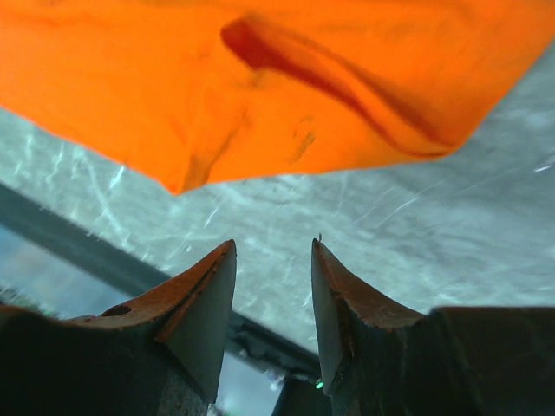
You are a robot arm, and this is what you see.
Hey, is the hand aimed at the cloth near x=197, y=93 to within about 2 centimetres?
no

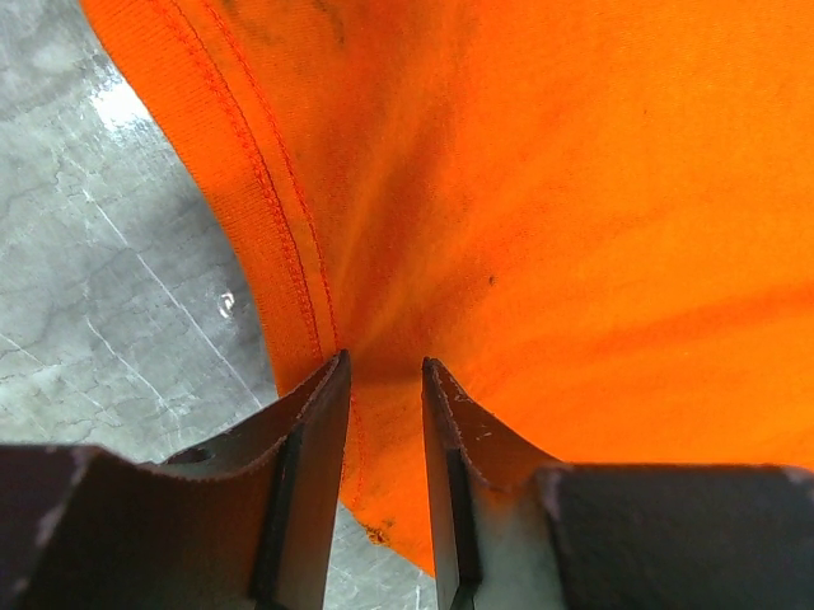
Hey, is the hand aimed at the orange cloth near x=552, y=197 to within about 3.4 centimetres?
no

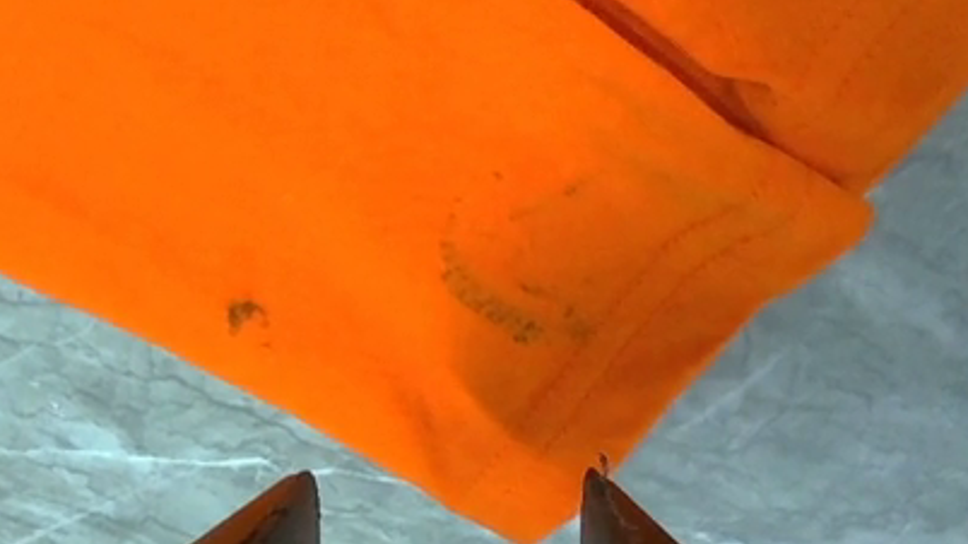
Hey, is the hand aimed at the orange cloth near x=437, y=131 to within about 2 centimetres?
no

